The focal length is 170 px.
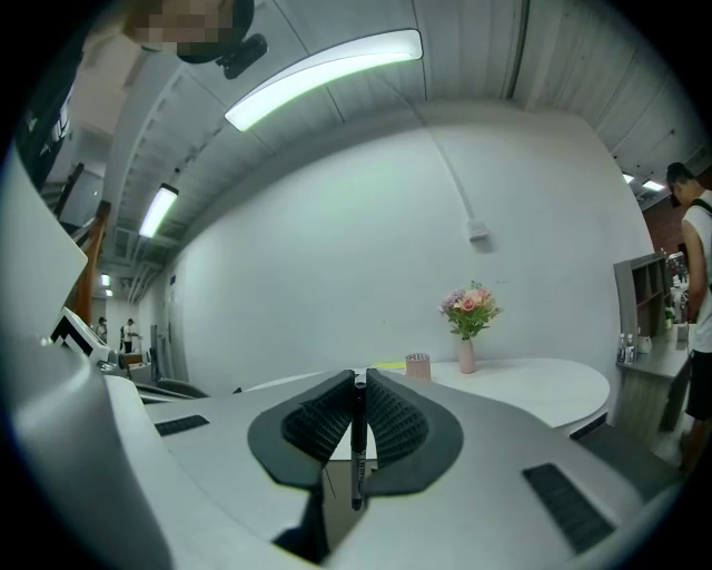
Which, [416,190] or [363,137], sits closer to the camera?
[416,190]

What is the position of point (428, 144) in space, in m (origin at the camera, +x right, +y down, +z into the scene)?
(0.464, -0.933, 0.874)

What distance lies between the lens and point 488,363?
0.563m

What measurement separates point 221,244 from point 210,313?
711 millimetres

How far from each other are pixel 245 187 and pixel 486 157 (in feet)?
7.044

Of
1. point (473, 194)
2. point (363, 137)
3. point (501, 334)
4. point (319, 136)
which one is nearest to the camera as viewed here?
point (501, 334)

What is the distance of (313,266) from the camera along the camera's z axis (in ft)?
3.298

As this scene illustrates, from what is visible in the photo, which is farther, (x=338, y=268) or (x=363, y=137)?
(x=363, y=137)

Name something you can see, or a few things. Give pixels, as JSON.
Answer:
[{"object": "black marker", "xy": [358, 445]}]

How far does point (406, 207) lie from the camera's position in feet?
2.847

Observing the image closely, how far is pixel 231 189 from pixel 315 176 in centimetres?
130.3

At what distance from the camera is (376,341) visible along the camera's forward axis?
0.823 metres

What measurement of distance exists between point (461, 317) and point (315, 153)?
1561 mm

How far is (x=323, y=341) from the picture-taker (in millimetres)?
916

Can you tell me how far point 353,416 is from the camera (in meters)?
0.098

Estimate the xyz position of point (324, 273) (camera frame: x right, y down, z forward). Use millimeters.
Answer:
(-202, -69, 972)

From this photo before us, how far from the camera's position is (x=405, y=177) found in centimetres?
89.4

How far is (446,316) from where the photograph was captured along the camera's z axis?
731mm
